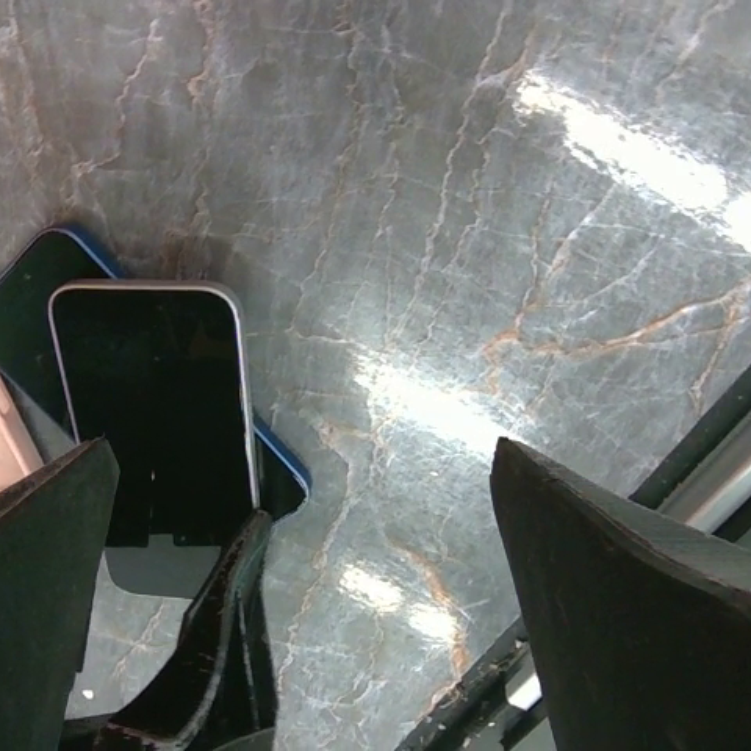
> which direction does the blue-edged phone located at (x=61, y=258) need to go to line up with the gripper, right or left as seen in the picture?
right
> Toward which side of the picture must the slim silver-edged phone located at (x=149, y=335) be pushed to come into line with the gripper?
right
